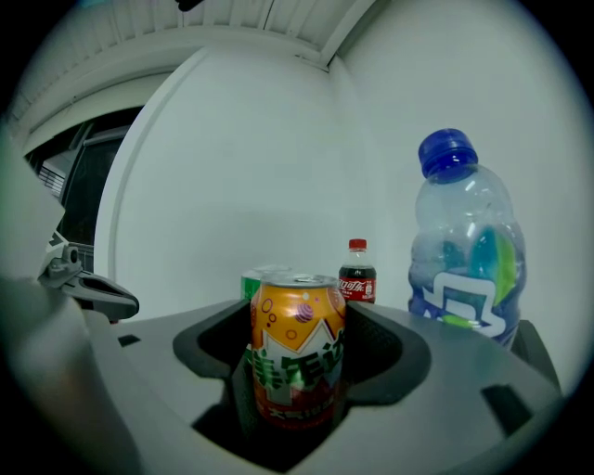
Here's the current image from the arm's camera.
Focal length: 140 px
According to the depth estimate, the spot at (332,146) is 24 inches from the camera.
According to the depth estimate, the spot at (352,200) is 23 inches from the camera.
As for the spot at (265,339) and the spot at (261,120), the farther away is the spot at (261,120).
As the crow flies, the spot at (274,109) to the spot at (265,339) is 32 inches.
